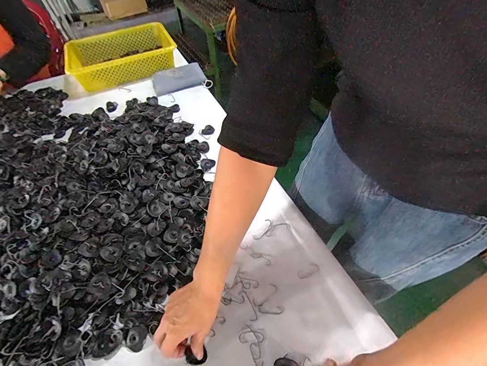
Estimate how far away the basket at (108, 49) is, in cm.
91.4
